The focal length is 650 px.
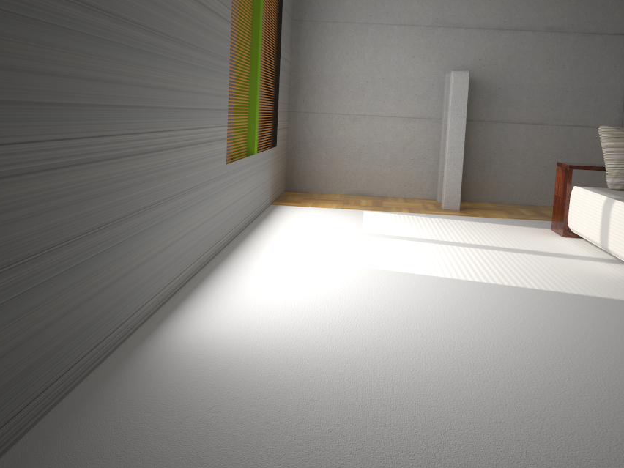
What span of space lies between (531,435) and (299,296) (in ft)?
6.02

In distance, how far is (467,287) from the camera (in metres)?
4.31

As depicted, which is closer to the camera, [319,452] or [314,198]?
[319,452]

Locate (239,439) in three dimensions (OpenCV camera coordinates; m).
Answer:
(-0.24, 0.69, 2.25)

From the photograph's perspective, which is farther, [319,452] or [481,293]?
[481,293]

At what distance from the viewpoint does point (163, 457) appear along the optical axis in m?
2.12

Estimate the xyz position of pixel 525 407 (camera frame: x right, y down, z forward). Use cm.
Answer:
(83, 68, 257)

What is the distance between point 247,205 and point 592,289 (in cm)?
308

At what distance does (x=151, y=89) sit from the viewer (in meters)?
3.16

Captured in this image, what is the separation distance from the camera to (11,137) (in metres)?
1.96

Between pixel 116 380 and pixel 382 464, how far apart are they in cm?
115

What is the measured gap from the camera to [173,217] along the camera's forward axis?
12.1 ft

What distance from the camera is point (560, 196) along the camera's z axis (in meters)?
6.43

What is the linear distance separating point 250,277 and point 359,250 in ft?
4.17

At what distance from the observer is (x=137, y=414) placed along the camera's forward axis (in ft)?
7.87

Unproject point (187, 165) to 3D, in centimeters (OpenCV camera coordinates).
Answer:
(-75, -42, 392)

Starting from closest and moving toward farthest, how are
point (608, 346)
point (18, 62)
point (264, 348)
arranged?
point (18, 62) < point (264, 348) < point (608, 346)

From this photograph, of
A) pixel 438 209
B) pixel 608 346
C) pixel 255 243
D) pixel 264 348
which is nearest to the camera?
pixel 264 348

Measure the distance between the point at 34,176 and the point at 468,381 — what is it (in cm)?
189

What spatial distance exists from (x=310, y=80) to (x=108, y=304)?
6.28 m

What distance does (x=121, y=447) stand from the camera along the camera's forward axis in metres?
2.17

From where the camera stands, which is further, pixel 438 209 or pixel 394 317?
pixel 438 209

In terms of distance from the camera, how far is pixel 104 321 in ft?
9.26
